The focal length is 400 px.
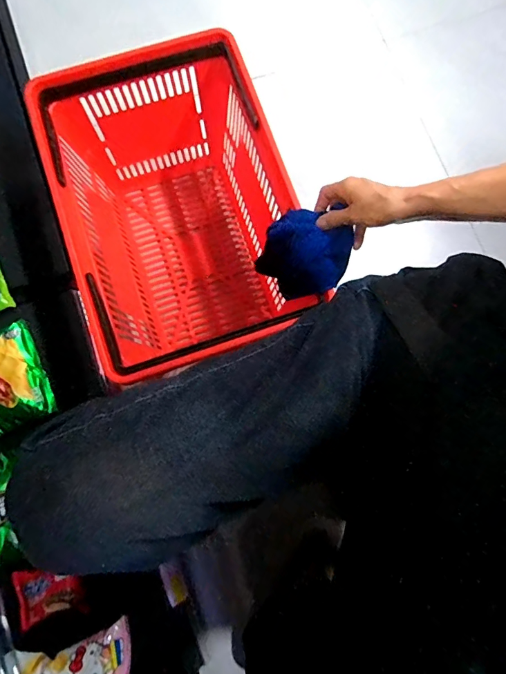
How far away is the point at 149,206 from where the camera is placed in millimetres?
851

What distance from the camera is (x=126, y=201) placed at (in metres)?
0.856

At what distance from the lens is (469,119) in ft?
3.951

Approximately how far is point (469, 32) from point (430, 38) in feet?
0.314

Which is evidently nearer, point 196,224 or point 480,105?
point 196,224

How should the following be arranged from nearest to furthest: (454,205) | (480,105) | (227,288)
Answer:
(454,205)
(227,288)
(480,105)

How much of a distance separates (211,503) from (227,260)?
1.907 feet

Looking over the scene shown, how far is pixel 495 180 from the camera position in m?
0.415

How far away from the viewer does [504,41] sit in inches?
41.47

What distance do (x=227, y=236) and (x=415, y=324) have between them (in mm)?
476

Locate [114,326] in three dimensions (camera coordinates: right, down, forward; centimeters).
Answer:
(-20.4, -1.6, 58.9)

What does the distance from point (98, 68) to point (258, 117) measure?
10.35 inches

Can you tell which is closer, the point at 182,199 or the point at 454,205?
the point at 454,205

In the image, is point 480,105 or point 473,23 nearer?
point 473,23

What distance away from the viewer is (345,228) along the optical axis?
1.812ft

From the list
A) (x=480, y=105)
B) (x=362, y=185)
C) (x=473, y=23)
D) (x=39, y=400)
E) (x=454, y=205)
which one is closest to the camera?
(x=454, y=205)

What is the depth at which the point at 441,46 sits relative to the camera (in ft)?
3.599

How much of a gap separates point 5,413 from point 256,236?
21.58 inches

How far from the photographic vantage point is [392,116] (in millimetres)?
1253

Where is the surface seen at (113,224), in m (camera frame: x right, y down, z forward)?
(-0.267, -0.215, 0.767)

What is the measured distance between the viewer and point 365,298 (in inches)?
17.97

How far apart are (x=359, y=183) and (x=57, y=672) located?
2.624 ft

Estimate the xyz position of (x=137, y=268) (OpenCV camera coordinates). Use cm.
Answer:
(-22.9, -13.7, 79.9)
